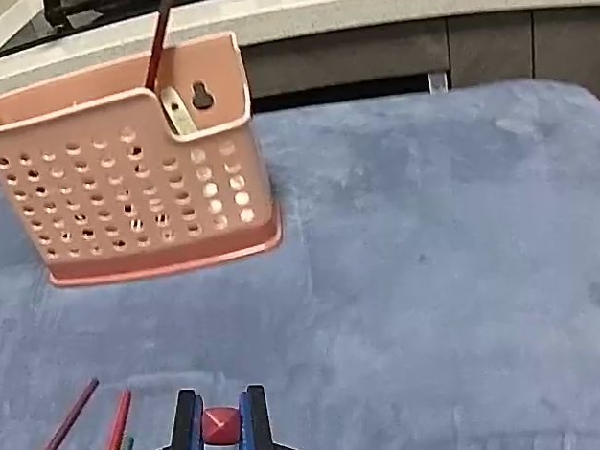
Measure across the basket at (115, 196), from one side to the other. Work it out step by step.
True size ≈ 15.8 cm
Edges: (99, 65), (154, 274)
Apparent size = sqrt((154 - 99)^2 + (274 - 65)^2) = 216 px
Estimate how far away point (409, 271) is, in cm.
37.8
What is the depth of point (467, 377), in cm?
30.7
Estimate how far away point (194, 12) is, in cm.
73.7
